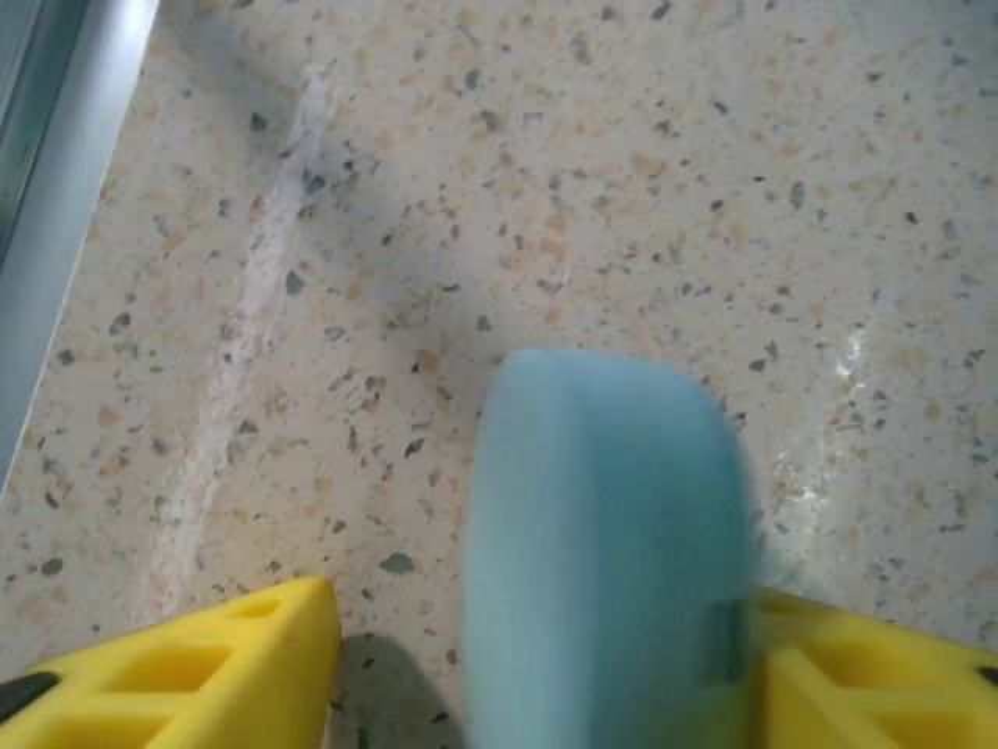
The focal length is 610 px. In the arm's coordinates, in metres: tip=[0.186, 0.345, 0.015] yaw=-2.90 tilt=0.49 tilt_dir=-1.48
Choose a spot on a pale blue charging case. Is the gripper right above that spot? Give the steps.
Pale blue charging case: at (610, 546)
Going straight down, the gripper lands at: (510, 607)
Error right in the picture ≈ 0.008 m
Error up in the picture ≈ 0.017 m
Picture right, in the arm's axes = (cos(yaw), sin(yaw)) = (cos(-2.90), sin(-2.90)) = (-0.971, -0.239)
Picture up, in the arm's axes = (-sin(yaw), cos(yaw)) = (0.239, -0.971)
Move = error right × picture right + error up × picture up = 0.008 × (-0.971, -0.239) + 0.017 × (0.239, -0.971) = (-0.004, -0.018) m
New position = tip + move = (0.186, 0.345) + (-0.004, -0.018) = (0.182, 0.327) m
Distance to move = √((-0.004)² + (-0.018)²) = 0.018 m
Lined up (within 0.02 m)? 0.018 < 0.02, so yes
